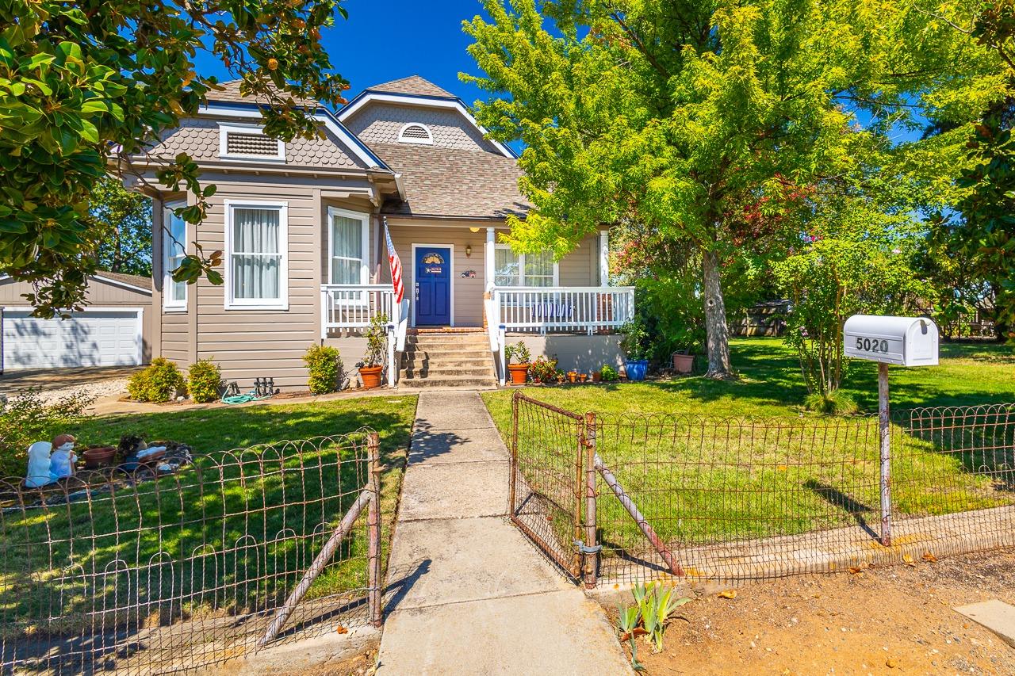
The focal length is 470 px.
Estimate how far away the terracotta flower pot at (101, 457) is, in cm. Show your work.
Opposite edges: (83, 458), (116, 452)
Actual size ≈ 37.6 cm
Size in the image = √((116 - 83)² + (458 - 452)²) = 34 px
Distance from the camera = focal length × actual size / size in the image = 470 × 37.6 / 34 = 519.8 cm
